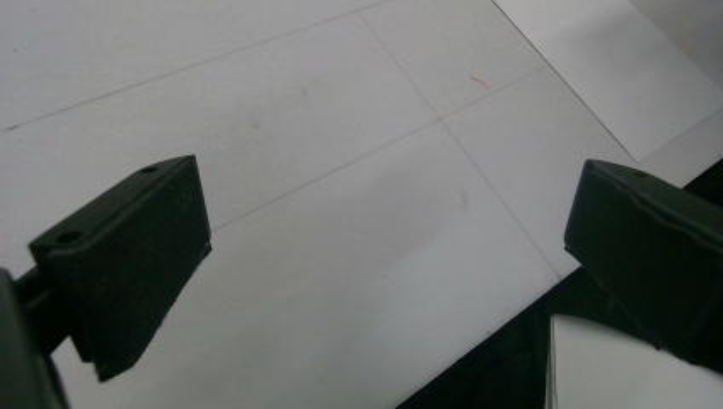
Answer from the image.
Prompt: Is pixel (69, 155) nearer the camera than pixel (662, 191) is? Reply YES or NO.
Response: NO

Prompt: how much further back is pixel (254, 38) compared to pixel (665, 300)
(Unit: metres) Roughly is fine. Leave out the unit.
Response: 0.15

Prompt: the depth at pixel (120, 191), in metres? Roughly is fine. Leave out the unit.
Response: 0.07

